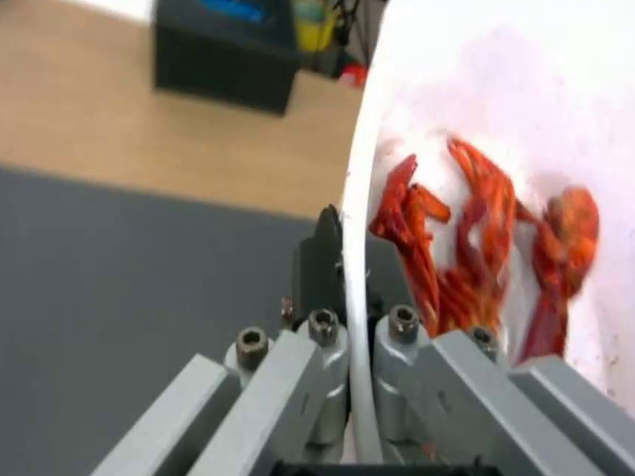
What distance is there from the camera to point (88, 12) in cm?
54.4

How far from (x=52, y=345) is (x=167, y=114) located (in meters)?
0.284

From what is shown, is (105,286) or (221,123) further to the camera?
(221,123)

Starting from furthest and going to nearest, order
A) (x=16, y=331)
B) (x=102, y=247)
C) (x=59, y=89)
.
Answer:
1. (x=59, y=89)
2. (x=102, y=247)
3. (x=16, y=331)

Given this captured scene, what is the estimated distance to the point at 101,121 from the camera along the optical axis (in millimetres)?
469

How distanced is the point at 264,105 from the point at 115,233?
270 mm

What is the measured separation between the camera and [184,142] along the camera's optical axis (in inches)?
19.75

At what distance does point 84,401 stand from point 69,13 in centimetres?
46.7

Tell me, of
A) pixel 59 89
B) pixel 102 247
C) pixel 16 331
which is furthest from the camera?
pixel 59 89

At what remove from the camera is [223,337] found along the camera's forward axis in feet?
1.299

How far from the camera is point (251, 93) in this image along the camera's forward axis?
550 mm

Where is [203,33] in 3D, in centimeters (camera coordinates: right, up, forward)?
(-15.4, 20.8, 47.3)

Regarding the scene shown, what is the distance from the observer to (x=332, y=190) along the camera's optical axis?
562 mm

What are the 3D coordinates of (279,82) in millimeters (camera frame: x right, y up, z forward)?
(-58, 179, 541)

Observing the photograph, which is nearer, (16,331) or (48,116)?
(16,331)

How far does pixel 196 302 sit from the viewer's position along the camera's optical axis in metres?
0.402

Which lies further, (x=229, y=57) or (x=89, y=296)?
(x=229, y=57)

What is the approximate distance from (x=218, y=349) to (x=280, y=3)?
0.440 m

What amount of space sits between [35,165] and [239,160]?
249mm

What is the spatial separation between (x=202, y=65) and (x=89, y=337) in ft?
1.012

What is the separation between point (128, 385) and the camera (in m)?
0.343

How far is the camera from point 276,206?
0.507 meters

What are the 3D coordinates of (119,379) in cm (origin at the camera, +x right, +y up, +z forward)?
(-19.5, -10.4, 34.2)
